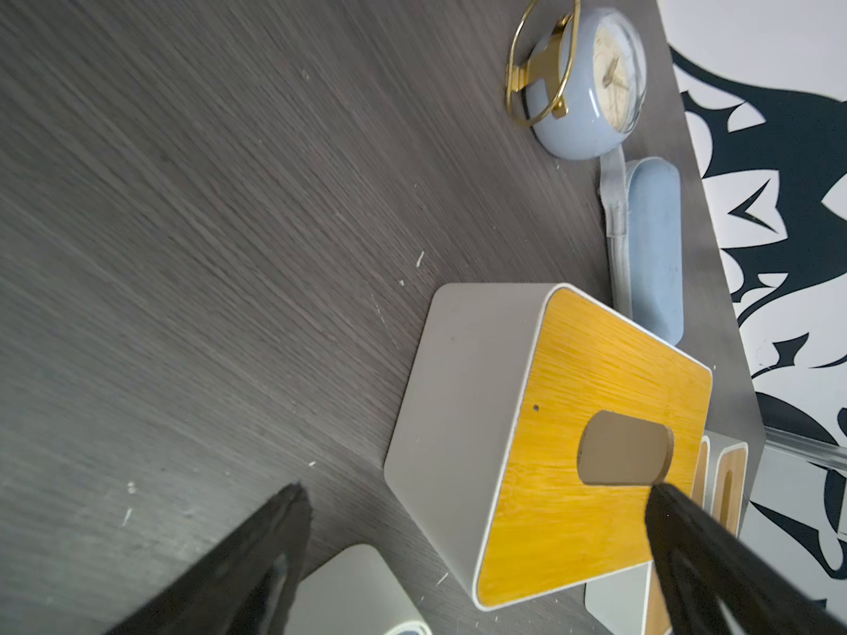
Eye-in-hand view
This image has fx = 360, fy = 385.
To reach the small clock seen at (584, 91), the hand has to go right.
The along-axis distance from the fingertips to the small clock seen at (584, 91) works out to 193 mm.
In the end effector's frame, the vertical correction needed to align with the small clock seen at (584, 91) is 100 mm up.
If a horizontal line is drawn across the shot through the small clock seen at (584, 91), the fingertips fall below it.
